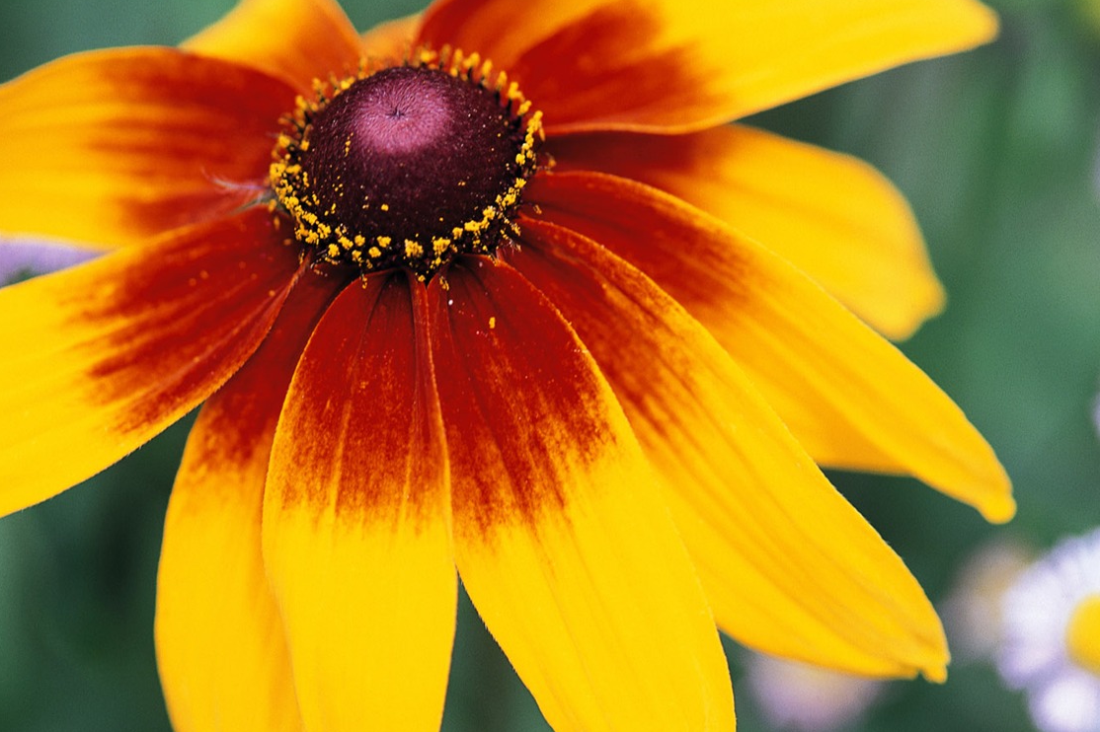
The real-world width of the flower disc floret is close to 0.8 inches.
A gripper closing on the yellow pollen ring at (399, 247) needs an opening of about 0.8 inches.
